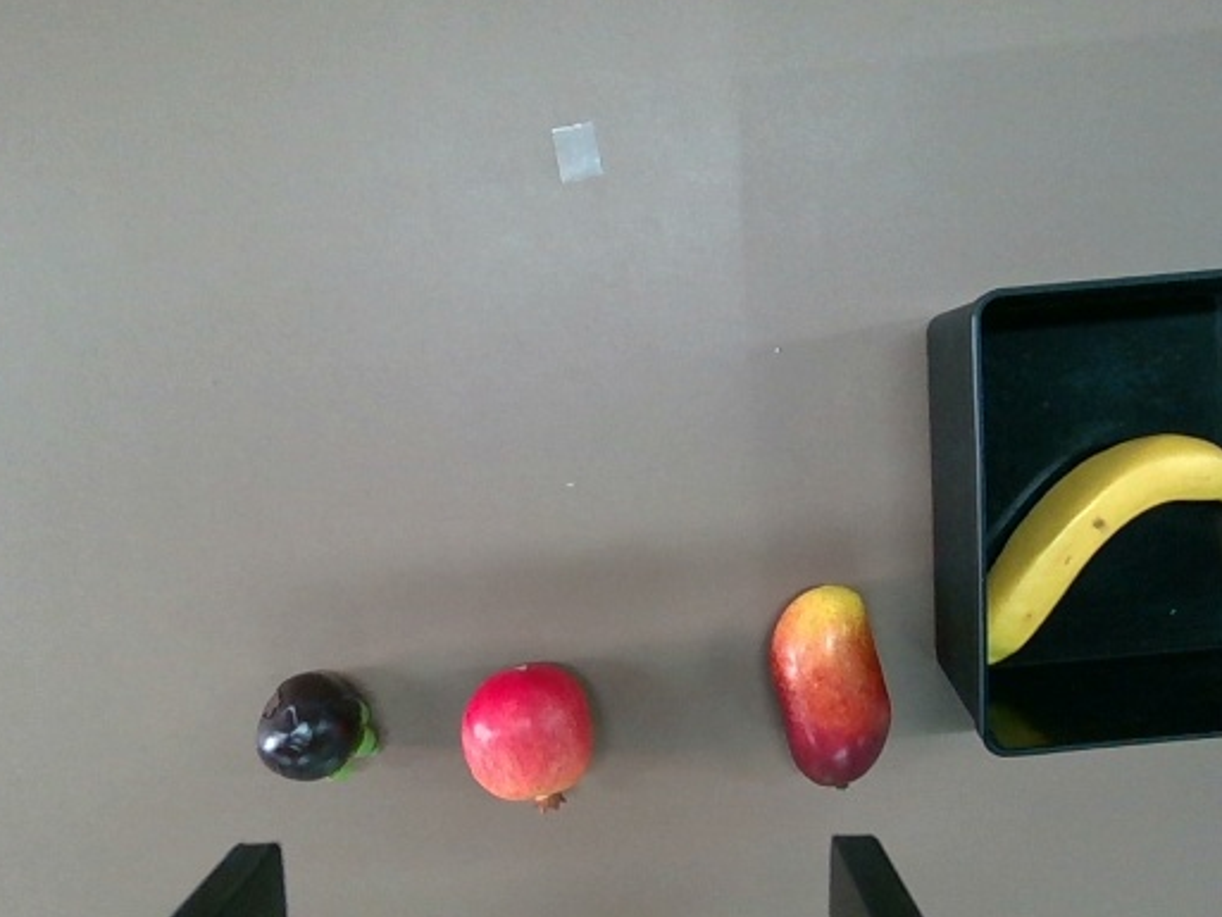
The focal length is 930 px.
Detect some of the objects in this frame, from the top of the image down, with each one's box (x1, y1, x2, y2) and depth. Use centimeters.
- red apple: [769, 586, 891, 788]; 52.3 cm
- red apple: [462, 662, 593, 812]; 51.8 cm

